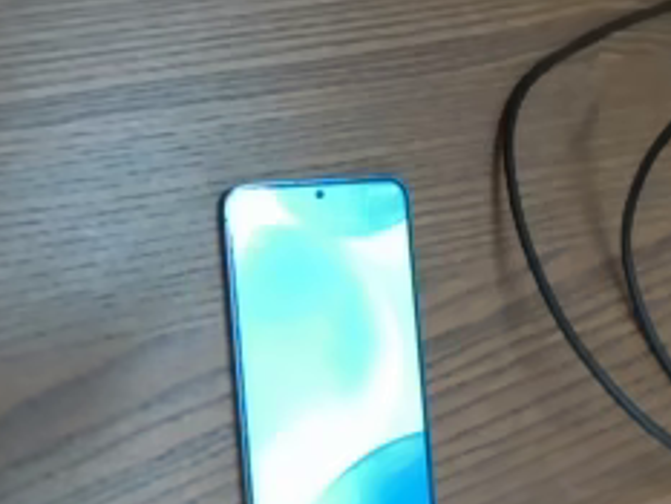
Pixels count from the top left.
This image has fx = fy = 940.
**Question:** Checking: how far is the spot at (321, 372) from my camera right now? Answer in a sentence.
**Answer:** The camera is separated from the spot at (321, 372) by 35.9 cm.

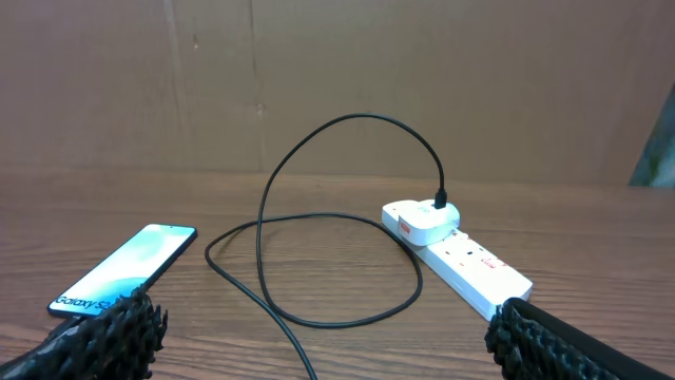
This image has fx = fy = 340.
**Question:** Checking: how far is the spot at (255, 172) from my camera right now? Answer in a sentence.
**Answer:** The camera is separated from the spot at (255, 172) by 64.1 cm.

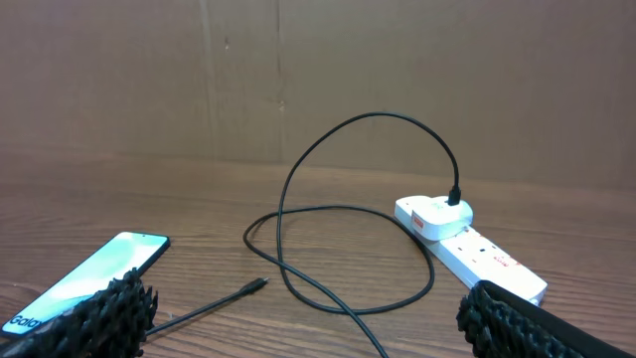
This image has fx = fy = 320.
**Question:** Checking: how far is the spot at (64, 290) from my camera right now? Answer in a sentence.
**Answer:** The camera is separated from the spot at (64, 290) by 33.2 cm.

